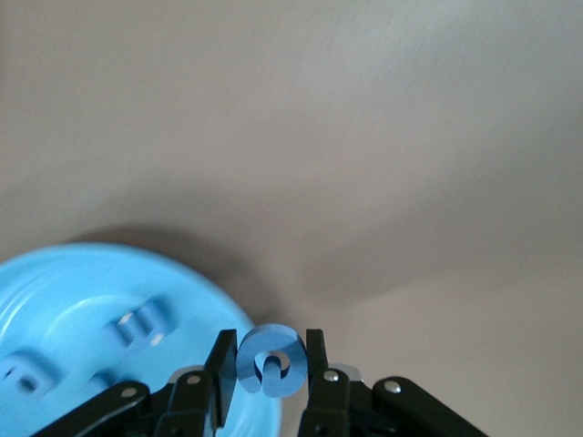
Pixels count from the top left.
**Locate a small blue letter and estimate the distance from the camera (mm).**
271,360, 151 mm

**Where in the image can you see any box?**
no box visible

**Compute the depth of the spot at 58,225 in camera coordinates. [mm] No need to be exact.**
204 mm

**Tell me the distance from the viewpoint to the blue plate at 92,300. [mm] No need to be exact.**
208 mm

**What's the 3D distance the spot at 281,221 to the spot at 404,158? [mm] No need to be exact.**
78 mm

